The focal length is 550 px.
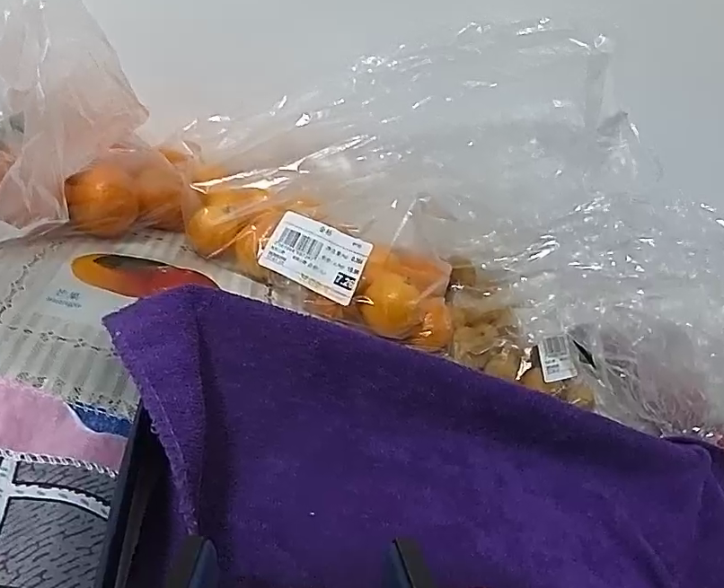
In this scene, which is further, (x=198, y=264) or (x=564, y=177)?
(x=564, y=177)

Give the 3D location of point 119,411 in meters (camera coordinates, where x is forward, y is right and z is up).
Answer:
(0.183, -0.088, -0.041)

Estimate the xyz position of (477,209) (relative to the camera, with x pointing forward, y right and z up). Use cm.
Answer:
(33.8, 7.2, 5.4)

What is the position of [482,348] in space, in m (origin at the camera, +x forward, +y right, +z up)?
(0.314, 0.070, -0.030)

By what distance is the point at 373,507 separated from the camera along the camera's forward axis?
7.60 inches

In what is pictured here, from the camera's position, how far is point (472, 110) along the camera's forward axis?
31.4 centimetres

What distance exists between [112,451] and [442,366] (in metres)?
0.142

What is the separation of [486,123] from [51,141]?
237 millimetres

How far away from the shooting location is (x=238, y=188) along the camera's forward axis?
30.9 centimetres

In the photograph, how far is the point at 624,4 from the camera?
0.345 metres

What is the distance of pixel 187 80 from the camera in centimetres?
33.9

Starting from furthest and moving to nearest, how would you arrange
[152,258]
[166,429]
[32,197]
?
[152,258] > [32,197] > [166,429]

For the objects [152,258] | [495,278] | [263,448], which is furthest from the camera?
[495,278]

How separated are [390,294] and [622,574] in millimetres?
190

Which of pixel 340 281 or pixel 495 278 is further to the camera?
pixel 495 278

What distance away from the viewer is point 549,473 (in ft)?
0.851

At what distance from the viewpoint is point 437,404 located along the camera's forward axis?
24.1cm

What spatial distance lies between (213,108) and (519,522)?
30.0 cm

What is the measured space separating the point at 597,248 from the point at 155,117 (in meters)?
0.298

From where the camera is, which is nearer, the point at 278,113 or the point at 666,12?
the point at 278,113

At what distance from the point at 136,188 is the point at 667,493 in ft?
1.171

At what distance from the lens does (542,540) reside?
217mm

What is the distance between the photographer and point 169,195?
311 mm
